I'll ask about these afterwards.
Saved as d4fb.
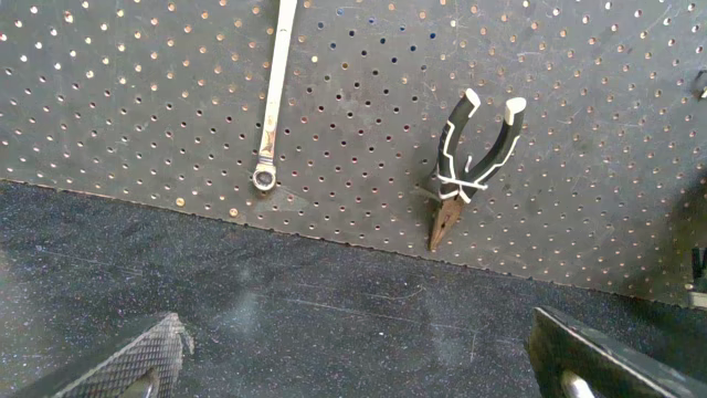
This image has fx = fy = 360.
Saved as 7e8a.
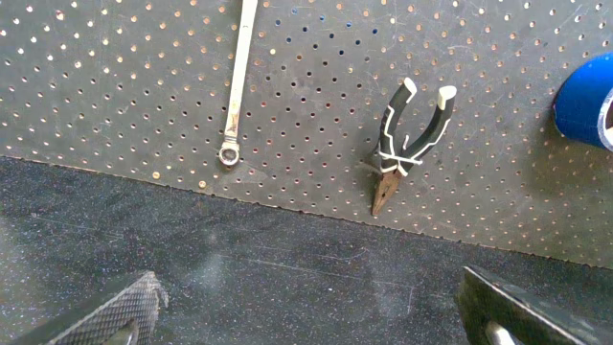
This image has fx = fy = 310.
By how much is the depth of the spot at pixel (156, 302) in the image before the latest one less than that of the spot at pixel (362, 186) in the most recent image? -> 9.7 cm.
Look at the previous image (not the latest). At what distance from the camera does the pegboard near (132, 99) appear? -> 31.2 cm.
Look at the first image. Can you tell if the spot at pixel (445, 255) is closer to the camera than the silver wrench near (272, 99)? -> No.
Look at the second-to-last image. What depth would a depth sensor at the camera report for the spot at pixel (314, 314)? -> 28.9 cm.
